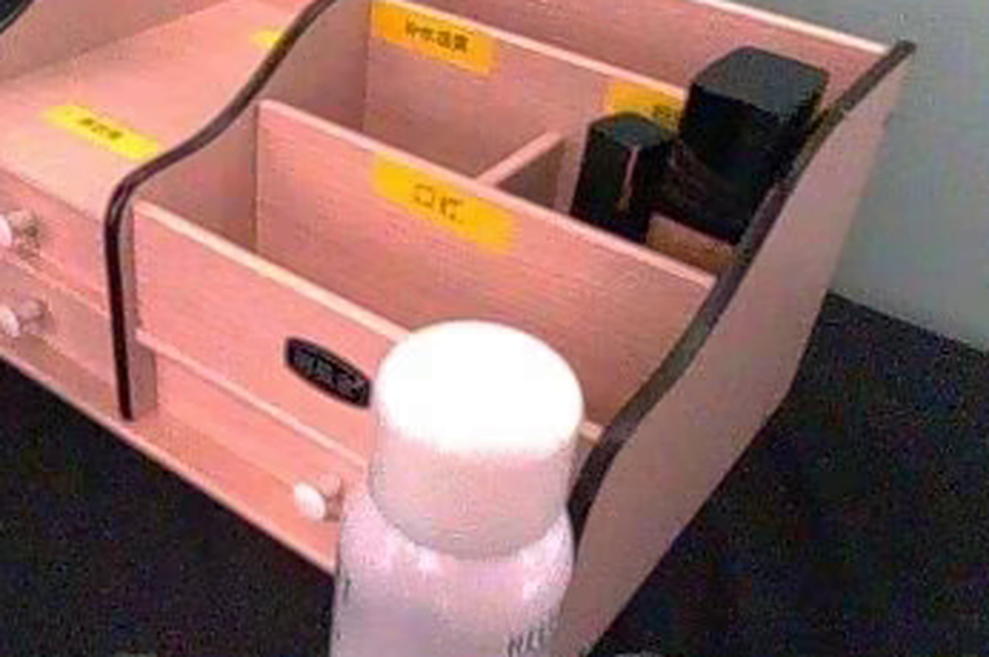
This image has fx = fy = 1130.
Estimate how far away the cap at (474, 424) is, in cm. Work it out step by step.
Real size ≈ 4.1 cm
Edges: (456, 555), (489, 323)
Apparent size = √((489 − 456)² + (555 − 323)²) = 234 px
Distance from the camera = focal length × real size ÷ apparent size = 1130 × 4.1 ÷ 234 = 19.8 cm
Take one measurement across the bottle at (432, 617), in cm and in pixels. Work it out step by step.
Real size ≈ 4.1 cm
Edges: (335, 607), (553, 631)
Apparent size = √((553 − 335)² + (631 − 607)²) = 219 px
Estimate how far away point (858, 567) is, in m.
0.35
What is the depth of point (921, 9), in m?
0.42
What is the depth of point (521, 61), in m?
0.36
